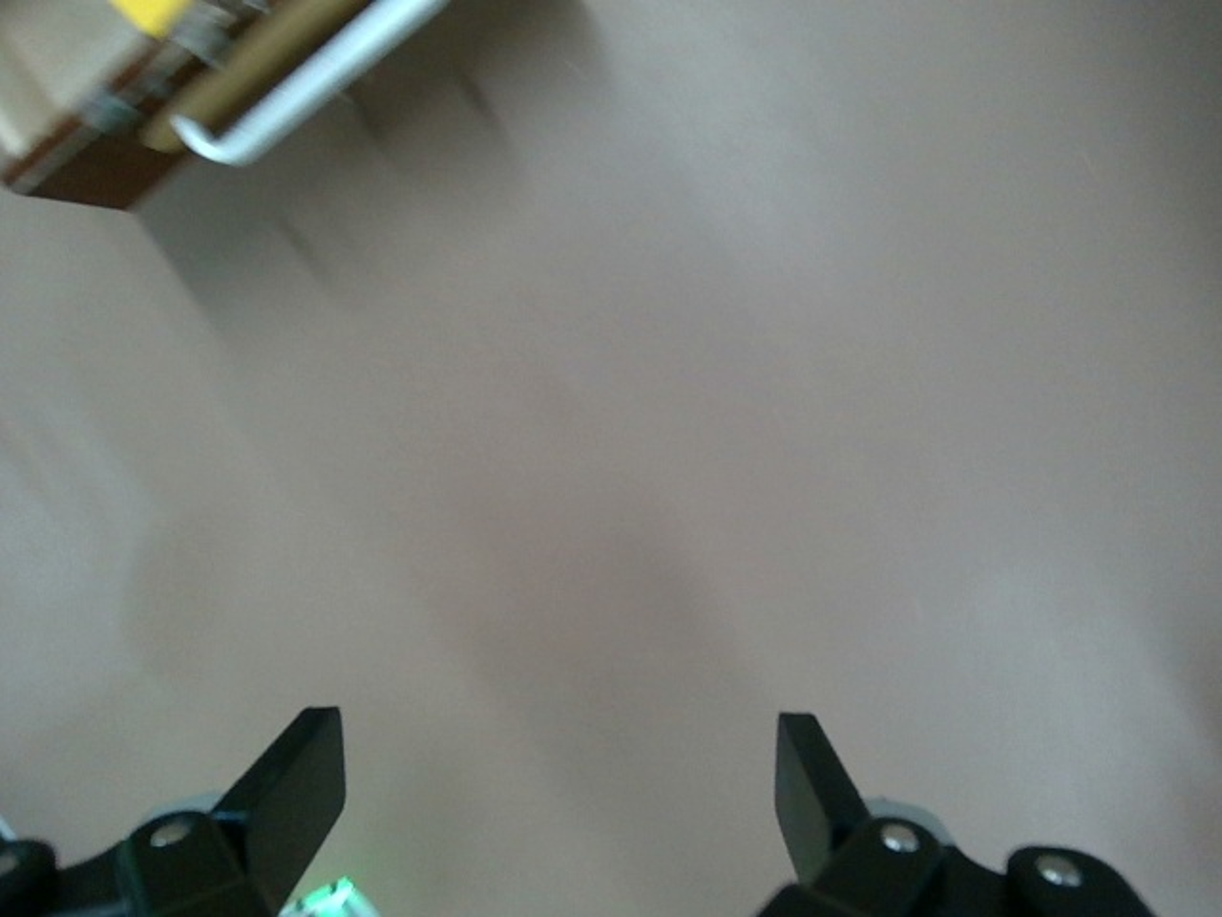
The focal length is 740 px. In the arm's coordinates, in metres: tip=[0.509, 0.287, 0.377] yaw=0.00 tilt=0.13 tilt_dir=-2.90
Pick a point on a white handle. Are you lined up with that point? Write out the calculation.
White handle: at (346, 67)
Going straight down, the gripper lands at: (662, 466)
Offset right in the image ≈ -0.157 m
Offset up in the image ≈ 0.232 m
Image right, in the arm's axes = (cos(yaw), sin(yaw)) = (cos(0.00), sin(0.00)) = (1.000, 0.000)
Image up, in the arm's axes = (-sin(yaw), cos(yaw)) = (0.000, 1.000)
Move = offset right × image right + offset up × image up = -0.157 × (1.000, 0.000) + 0.232 × (0.000, 1.000) = (-0.157, 0.232) m
Goal = tip + move = (0.509, 0.287) + (-0.157, 0.232) = (0.352, 0.519) m
Distance to move = √((-0.157)² + 0.232²) = 0.280 m
Lined up (within 0.02 m)? 0.280 ≥ 0.02, so no
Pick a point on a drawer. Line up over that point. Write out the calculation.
Drawer: at (121, 90)
Going straight down, the gripper lands at: (662, 466)
Offset right in the image ≈ -0.254 m
Offset up in the image ≈ 0.213 m
Image right, in the arm's axes = (cos(yaw), sin(yaw)) = (cos(0.00), sin(0.00)) = (1.000, 0.000)
Image up, in the arm's axes = (-sin(yaw), cos(yaw)) = (0.000, 1.000)
Move = offset right × image right + offset up × image up = -0.254 × (1.000, 0.000) + 0.213 × (0.000, 1.000) = (-0.254, 0.213) m
Goal = tip + move = (0.509, 0.287) + (-0.254, 0.213) = (0.255, 0.500) m
Distance to move = √((-0.254)² + 0.213²) = 0.331 m
Lined up to begin with (within 0.02 m)? 0.331 ≥ 0.02, so no
